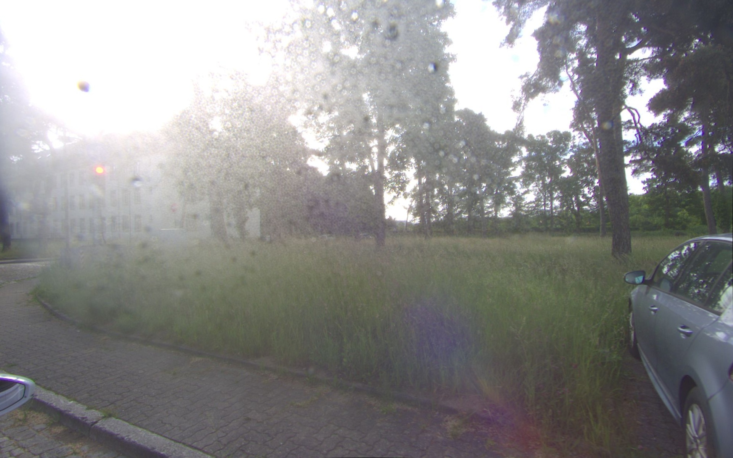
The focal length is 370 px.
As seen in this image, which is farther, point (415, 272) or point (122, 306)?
point (122, 306)

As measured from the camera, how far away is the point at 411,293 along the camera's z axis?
4.70 meters

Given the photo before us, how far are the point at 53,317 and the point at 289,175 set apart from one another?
69.2 feet

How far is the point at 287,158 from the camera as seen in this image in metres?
20.6

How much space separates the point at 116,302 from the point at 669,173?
11197 millimetres

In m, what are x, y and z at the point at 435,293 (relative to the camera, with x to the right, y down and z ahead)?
(0.79, 0.64, 4.33)

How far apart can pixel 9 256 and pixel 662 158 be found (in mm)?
34499

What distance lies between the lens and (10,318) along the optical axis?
261 inches

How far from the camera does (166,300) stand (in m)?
5.80

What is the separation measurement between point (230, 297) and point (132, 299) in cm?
238

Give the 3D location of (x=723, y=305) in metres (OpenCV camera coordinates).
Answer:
(2.20, 0.41, 2.31)

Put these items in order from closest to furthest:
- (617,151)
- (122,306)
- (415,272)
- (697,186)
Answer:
(415,272), (122,306), (697,186), (617,151)

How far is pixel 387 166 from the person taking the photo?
2109cm

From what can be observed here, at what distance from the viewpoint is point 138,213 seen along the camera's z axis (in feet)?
164

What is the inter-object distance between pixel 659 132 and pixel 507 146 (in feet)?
16.6

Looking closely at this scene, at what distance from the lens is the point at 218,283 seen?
5.49 m

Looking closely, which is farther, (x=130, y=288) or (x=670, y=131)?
(x=670, y=131)

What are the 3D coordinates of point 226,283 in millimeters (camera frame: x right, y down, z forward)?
(-2046, 655, 5447)

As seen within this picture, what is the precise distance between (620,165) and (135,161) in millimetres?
17194

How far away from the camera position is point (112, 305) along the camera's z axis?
5.87m

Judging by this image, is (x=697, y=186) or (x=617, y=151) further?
(x=617, y=151)

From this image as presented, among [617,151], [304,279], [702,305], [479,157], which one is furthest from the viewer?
[479,157]

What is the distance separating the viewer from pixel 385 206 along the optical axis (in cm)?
2046
